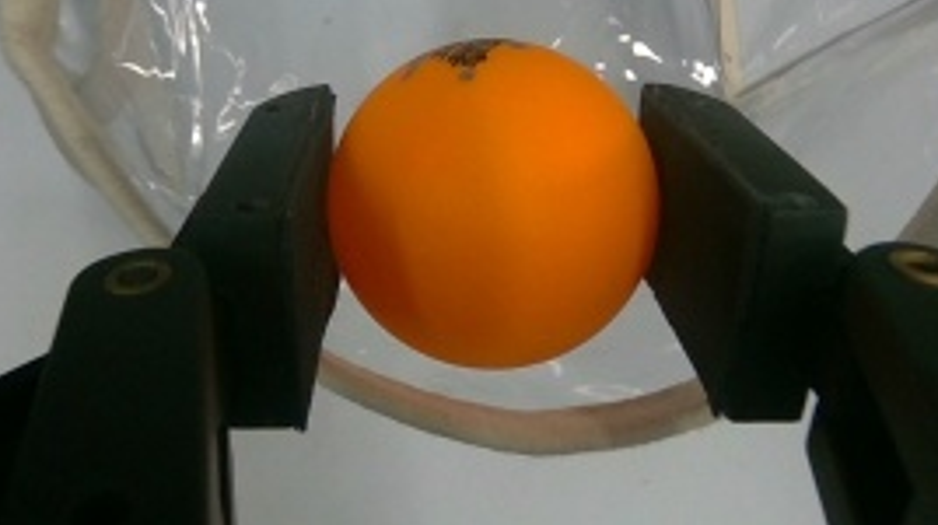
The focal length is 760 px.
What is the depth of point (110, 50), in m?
0.305
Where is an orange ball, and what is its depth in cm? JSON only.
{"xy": [495, 204], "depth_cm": 8.7}
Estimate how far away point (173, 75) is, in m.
0.302
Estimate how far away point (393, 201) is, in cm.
9.1
